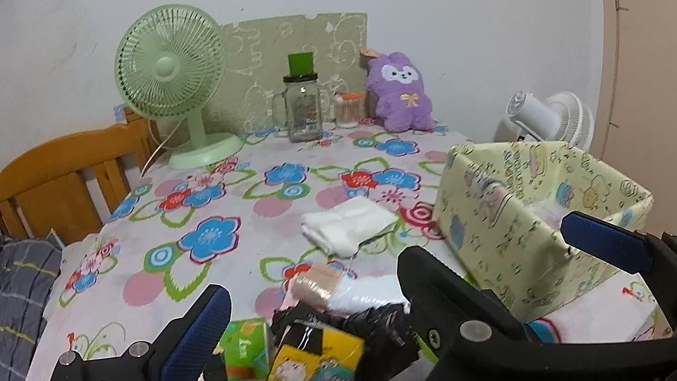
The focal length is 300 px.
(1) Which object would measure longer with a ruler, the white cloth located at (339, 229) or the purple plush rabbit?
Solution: purple plush rabbit
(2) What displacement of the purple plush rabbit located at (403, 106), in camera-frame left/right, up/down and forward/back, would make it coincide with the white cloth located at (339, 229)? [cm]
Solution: left 12.7, down 23.8, back 32.8
